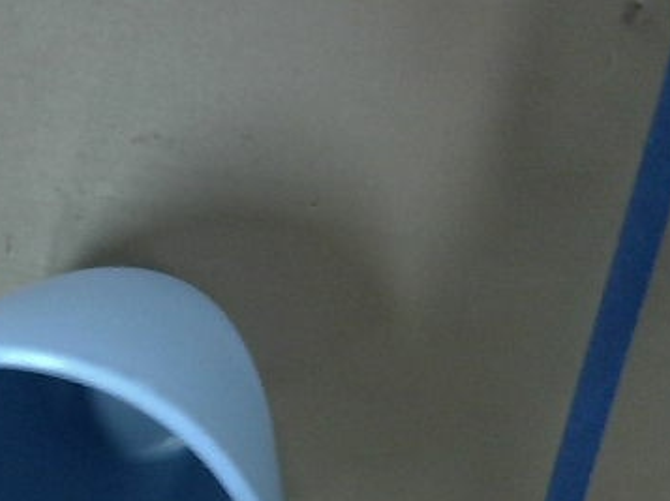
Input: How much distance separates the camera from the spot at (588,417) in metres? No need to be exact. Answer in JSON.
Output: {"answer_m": 0.22}
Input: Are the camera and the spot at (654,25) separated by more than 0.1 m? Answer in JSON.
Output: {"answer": true}
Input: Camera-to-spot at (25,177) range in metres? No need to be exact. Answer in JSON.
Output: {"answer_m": 0.21}
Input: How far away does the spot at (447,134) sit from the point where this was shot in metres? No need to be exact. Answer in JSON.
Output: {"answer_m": 0.21}
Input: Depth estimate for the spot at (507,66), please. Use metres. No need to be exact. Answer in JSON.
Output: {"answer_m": 0.20}
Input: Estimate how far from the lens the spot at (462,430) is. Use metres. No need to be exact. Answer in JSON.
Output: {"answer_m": 0.22}
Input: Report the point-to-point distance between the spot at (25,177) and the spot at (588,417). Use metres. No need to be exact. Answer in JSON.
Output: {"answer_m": 0.15}
